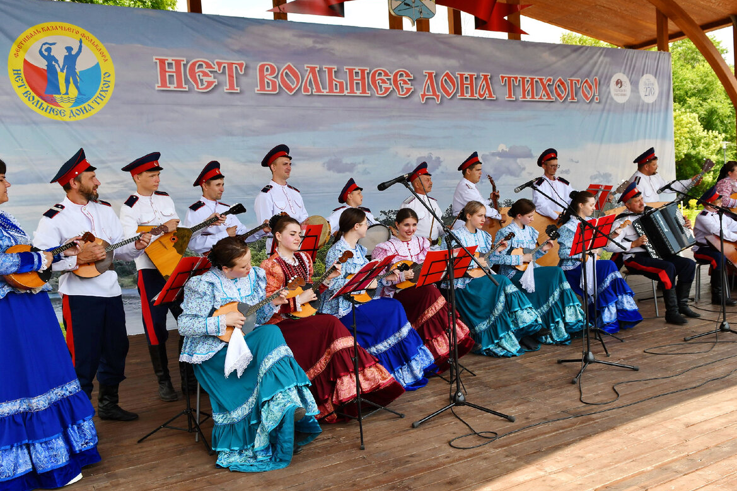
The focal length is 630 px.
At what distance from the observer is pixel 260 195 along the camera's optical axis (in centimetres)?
557

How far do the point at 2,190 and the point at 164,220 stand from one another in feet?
5.34

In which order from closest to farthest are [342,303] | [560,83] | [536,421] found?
1. [536,421]
2. [342,303]
3. [560,83]

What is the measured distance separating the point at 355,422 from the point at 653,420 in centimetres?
171

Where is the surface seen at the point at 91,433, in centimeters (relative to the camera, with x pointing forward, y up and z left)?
(324, -96, 141)

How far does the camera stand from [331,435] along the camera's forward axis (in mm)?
3665

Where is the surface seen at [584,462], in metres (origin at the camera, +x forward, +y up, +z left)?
(3.05, -1.04, -1.04)

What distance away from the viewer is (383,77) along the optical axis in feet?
26.0

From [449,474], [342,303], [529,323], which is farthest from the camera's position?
[529,323]

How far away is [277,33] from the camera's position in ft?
23.6

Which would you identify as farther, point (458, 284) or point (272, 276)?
point (458, 284)

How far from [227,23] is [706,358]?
5659mm

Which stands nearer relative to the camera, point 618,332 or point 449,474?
point 449,474

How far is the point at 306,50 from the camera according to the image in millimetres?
7395

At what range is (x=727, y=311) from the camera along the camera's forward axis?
6349 mm

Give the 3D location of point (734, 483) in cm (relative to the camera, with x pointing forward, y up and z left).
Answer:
(272, -102, -157)

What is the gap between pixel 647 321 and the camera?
621 centimetres

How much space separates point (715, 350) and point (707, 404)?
139 cm

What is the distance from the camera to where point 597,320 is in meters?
5.75

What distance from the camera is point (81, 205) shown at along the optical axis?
3860 millimetres

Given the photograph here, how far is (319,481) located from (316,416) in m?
0.80

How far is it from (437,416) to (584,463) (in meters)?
1.03

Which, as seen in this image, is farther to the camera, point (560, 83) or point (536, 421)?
point (560, 83)
